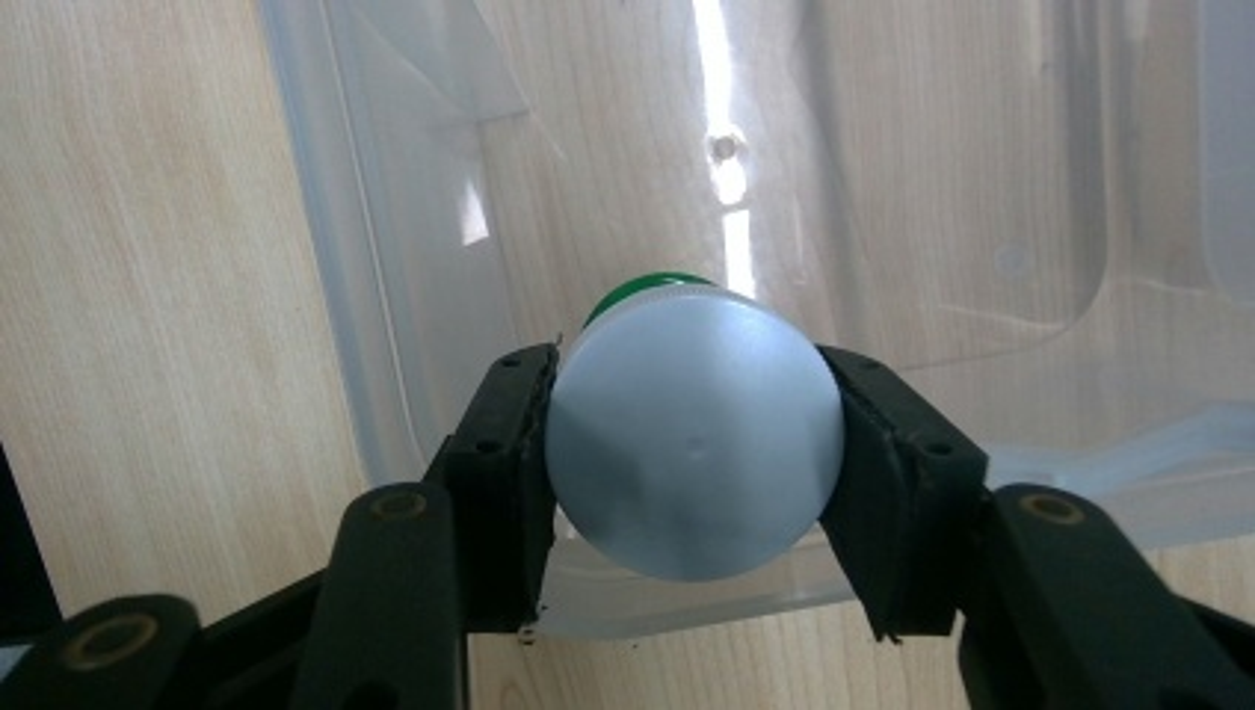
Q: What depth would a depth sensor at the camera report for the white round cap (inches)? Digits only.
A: 3.3
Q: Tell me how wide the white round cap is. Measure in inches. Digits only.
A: 1.6
